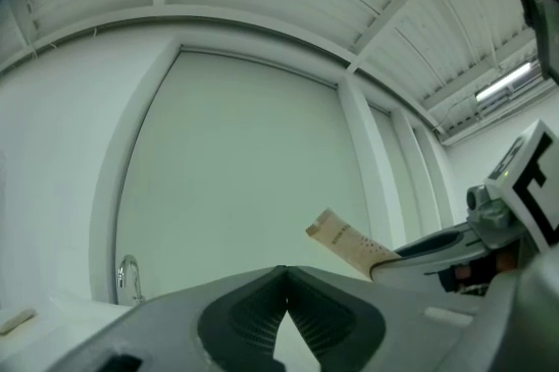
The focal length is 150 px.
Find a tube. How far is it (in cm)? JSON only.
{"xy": [352, 242], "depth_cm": 15.8}
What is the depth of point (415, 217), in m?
1.438
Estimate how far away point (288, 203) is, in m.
0.848
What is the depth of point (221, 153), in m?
0.773
